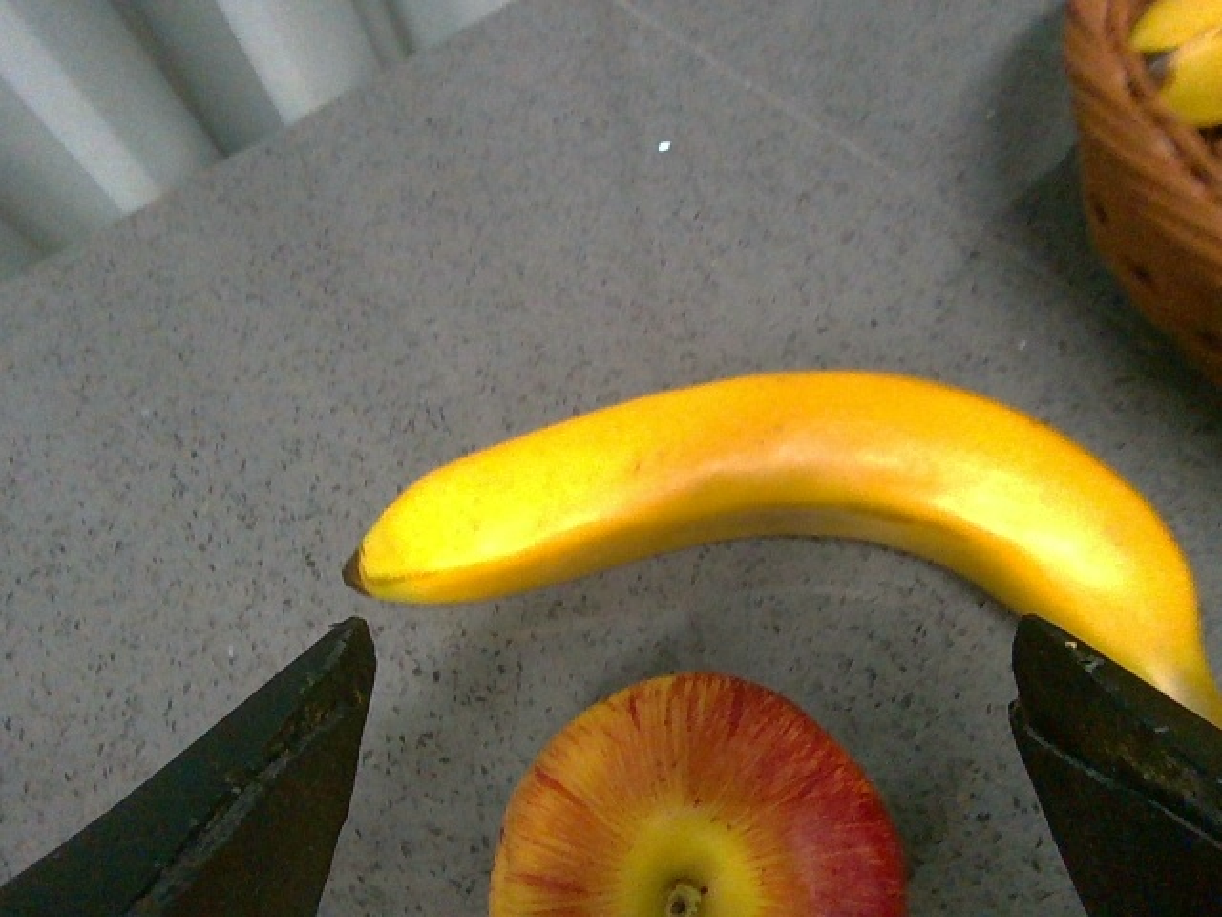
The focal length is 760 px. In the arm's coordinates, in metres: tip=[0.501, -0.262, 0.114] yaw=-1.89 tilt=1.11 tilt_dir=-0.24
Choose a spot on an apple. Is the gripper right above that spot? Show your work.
Apple: pixel (697, 805)
Going straight down, the gripper lands at: (685, 681)
Offset right in the image ≈ 0.001 m
Offset up in the image ≈ -0.019 m
Image right, in the arm's axes = (cos(yaw), sin(yaw)) = (cos(-1.89), sin(-1.89)) = (-0.314, -0.949)
Image up, in the arm's axes = (-sin(yaw), cos(yaw)) = (0.949, -0.314)
Move = offset right × image right + offset up × image up = 0.001 × (-0.314, -0.949) + (-0.019) × (0.949, -0.314) = (-0.018, 0.005) m
Goal = tip + move = (0.501, -0.262) + (-0.018, 0.005) = (0.483, -0.257) m
Distance to move = √((-0.018)² + 0.005²) = 0.019 m
Lined up (within 0.02 m)? 0.019 < 0.02, so yes
